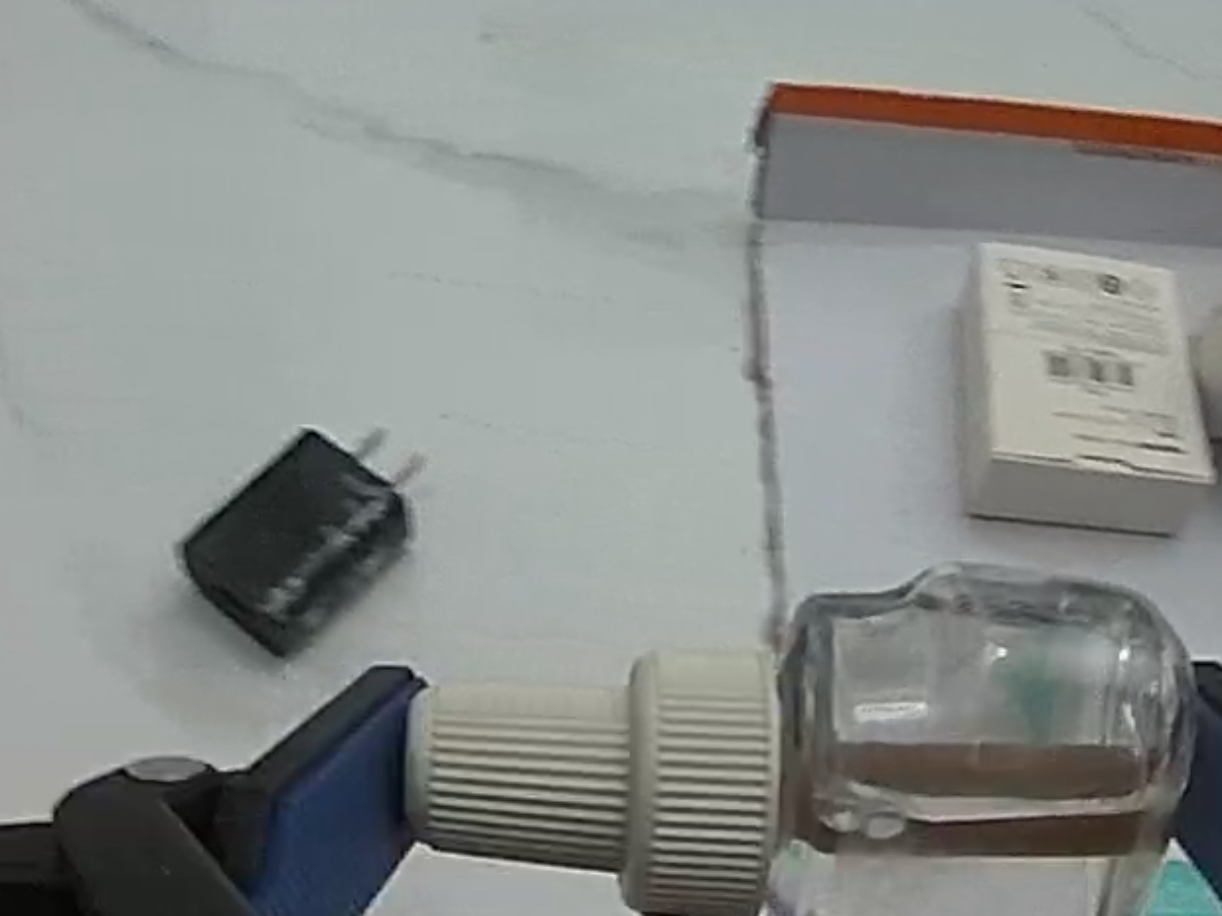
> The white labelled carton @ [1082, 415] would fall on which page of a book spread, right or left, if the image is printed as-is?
Right
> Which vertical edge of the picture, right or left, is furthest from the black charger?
Right
